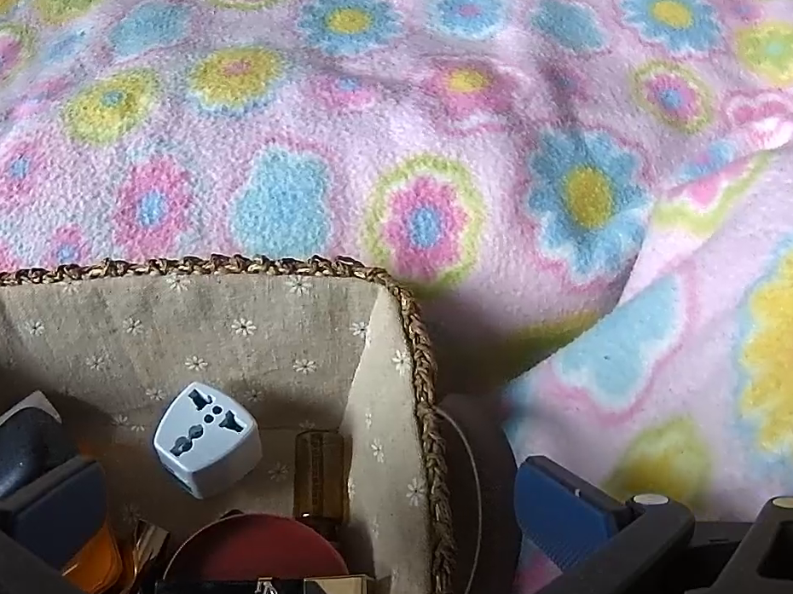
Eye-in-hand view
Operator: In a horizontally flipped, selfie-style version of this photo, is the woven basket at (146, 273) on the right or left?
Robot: right
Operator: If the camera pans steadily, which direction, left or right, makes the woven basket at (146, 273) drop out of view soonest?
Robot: right
